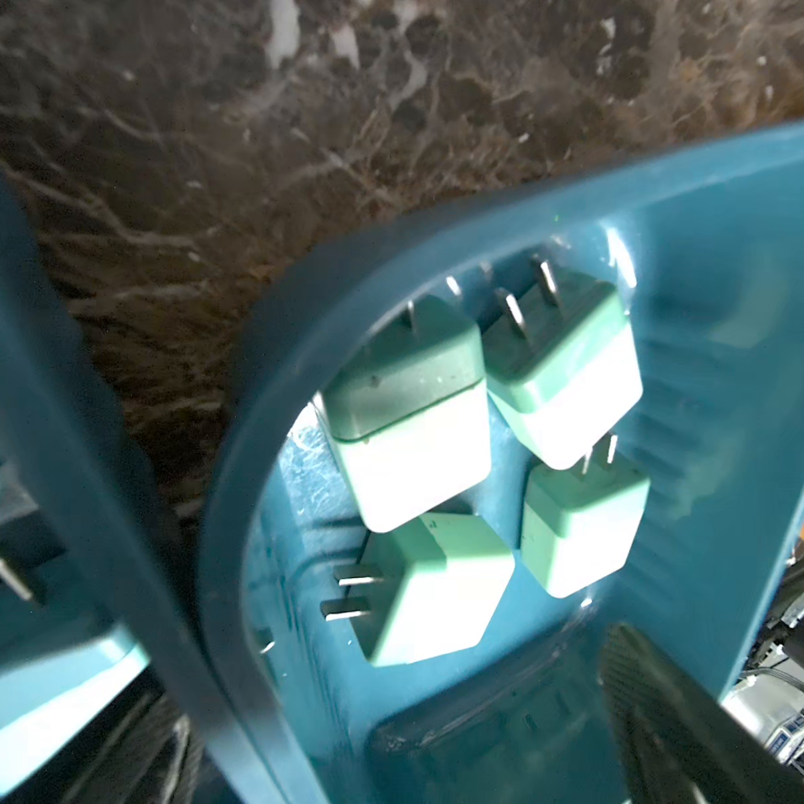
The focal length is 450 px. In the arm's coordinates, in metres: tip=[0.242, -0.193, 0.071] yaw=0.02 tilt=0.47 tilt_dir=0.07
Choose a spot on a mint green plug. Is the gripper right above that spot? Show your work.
Mint green plug: pixel (429, 576)
Spot straight below the gripper: (329, 502)
Error right in the picture ≈ 0.021 m
Error up in the picture ≈ -0.016 m
Picture right, in the arm's axes = (cos(yaw), sin(yaw)) = (cos(0.02), sin(0.02)) = (1.000, 0.020)
Picture up, in the arm's axes = (-sin(yaw), cos(yaw)) = (-0.020, 1.000)
Move = error right · picture right + error up · picture up = 0.021 · (1.000, 0.020) + (-0.016) · (-0.020, 1.000) = (0.021, -0.016) m
Goal = tip + move = (0.242, -0.193) + (0.021, -0.016) = (0.263, -0.209) m
Length of the move = √(0.021² + (-0.016)²) = 0.026 m
Lined up (within 0.02 m)? 0.026 ≥ 0.02, so no
